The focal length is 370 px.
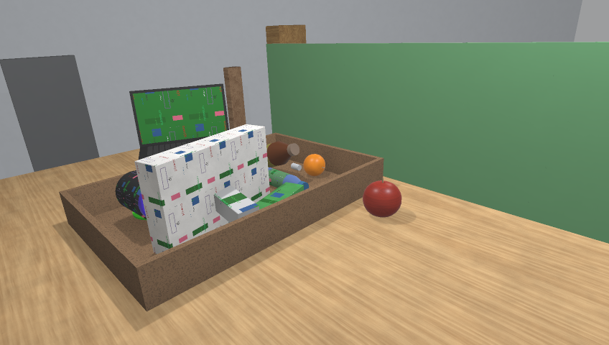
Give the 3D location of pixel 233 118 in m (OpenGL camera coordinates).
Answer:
(-0.548, 0.415, -2.879)

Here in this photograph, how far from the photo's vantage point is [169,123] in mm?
1317

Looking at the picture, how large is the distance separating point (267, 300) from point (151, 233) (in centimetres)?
25.7

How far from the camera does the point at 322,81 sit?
140.7cm

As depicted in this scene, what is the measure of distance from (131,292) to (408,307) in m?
0.414

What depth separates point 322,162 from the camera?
98.0 centimetres

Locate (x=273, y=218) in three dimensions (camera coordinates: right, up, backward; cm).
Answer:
(-5.6, -8.5, -67.9)

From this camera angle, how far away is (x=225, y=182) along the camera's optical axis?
0.730m

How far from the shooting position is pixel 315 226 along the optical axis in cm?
75.1

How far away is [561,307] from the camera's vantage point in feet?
1.682

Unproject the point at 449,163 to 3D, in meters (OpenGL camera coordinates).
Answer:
(0.434, 0.027, -1.109)

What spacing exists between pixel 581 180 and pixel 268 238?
0.749 metres

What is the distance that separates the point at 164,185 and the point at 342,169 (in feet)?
1.673

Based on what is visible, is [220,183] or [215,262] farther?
[220,183]

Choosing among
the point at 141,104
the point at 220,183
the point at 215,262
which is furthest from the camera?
the point at 141,104

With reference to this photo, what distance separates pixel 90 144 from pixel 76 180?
1.655m

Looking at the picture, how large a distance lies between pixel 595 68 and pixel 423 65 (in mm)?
412

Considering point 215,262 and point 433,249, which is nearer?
point 215,262

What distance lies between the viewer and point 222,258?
0.614 metres

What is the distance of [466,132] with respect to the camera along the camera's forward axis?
41.20 inches

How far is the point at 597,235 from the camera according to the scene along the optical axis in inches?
34.53

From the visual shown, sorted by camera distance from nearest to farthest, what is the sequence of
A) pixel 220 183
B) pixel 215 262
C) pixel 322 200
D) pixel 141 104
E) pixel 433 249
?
pixel 215 262
pixel 433 249
pixel 220 183
pixel 322 200
pixel 141 104
